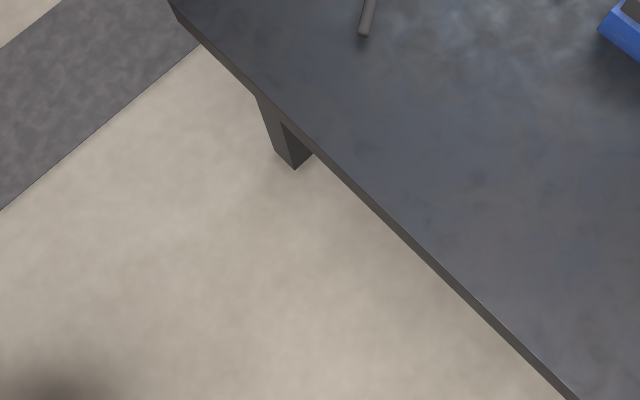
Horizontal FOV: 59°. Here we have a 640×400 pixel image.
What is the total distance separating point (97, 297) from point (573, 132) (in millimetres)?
1455

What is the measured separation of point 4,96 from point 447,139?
66.29 inches

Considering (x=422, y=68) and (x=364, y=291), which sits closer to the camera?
(x=422, y=68)

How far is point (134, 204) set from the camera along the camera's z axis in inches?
73.19

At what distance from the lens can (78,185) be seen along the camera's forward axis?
1887 millimetres

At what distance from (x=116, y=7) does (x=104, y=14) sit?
50 mm

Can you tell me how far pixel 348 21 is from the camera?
3.396ft

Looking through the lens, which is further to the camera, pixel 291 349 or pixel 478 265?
pixel 291 349

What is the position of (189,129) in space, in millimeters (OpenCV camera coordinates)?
(-441, -238, 1922)

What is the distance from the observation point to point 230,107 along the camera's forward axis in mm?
1936

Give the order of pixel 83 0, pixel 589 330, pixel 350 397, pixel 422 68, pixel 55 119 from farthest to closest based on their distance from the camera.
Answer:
pixel 83 0 → pixel 55 119 → pixel 350 397 → pixel 422 68 → pixel 589 330

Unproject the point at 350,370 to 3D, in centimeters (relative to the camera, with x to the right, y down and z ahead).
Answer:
(9.0, 50.4, 168.2)

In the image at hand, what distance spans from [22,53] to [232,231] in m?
1.020

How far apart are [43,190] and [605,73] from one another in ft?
5.539

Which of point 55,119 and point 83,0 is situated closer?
point 55,119

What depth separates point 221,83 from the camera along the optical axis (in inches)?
77.29

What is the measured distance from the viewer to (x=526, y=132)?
0.959 meters

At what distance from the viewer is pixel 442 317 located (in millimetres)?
1710

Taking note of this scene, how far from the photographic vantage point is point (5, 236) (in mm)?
1852

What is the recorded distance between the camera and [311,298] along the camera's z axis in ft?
5.728

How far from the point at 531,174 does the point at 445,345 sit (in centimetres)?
88.7

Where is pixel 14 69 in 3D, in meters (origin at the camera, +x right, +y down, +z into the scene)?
(-1.079, -0.461, 2.009)

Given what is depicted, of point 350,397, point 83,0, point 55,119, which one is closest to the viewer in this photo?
point 350,397
